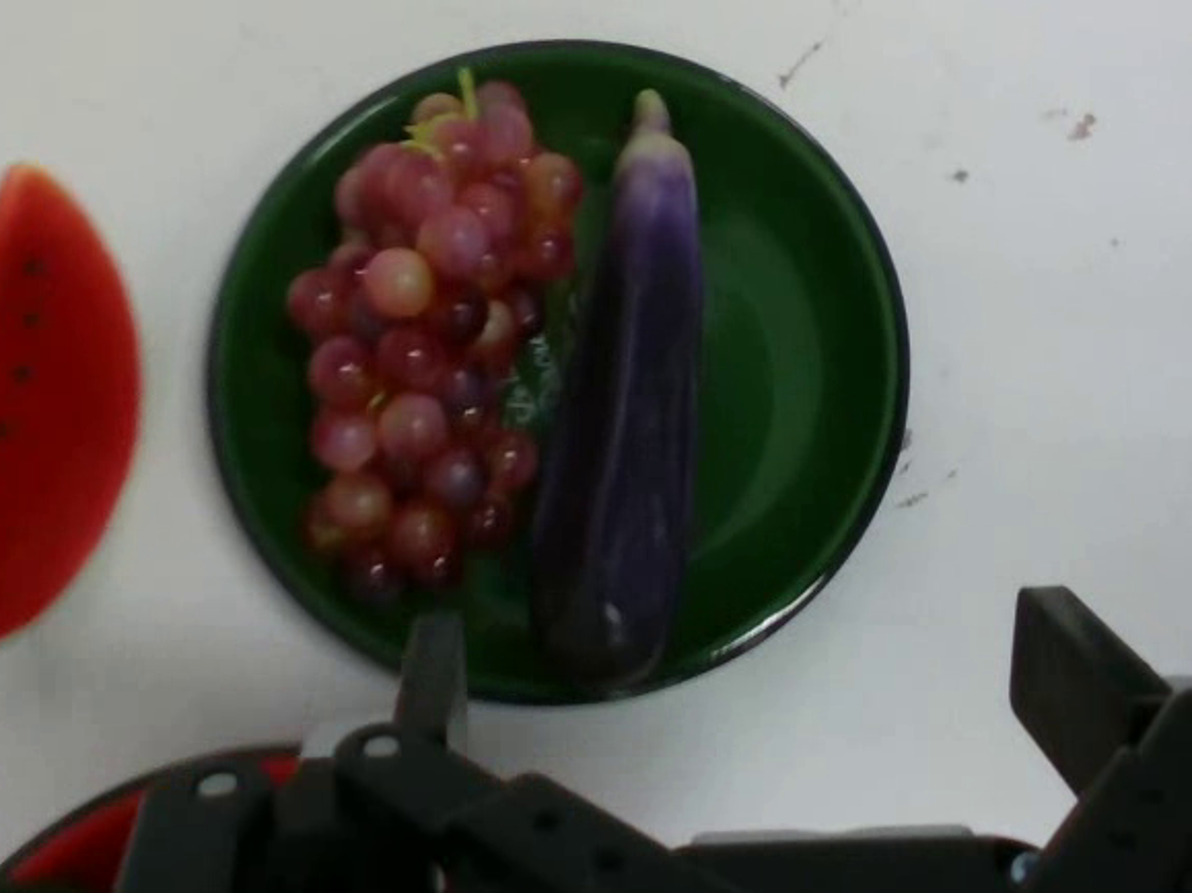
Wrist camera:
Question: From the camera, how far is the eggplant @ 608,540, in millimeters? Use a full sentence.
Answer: The range from the camera to the eggplant @ 608,540 is 351mm.

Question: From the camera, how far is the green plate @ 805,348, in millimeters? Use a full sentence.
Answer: The range from the camera to the green plate @ 805,348 is 416mm.

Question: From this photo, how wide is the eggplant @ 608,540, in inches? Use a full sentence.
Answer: The width across the eggplant @ 608,540 works out to 1.6in.

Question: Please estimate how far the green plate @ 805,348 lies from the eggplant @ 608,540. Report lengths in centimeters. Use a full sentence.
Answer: A straight line from the green plate @ 805,348 to the eggplant @ 608,540 would be 11.3cm long.

